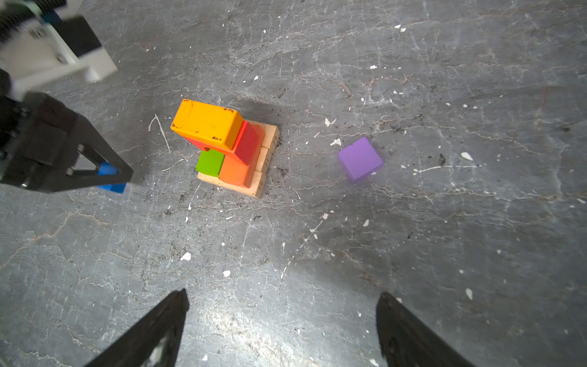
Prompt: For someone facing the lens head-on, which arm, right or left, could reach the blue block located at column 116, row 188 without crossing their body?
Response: right

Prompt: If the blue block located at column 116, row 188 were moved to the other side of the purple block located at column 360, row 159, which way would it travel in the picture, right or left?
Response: right

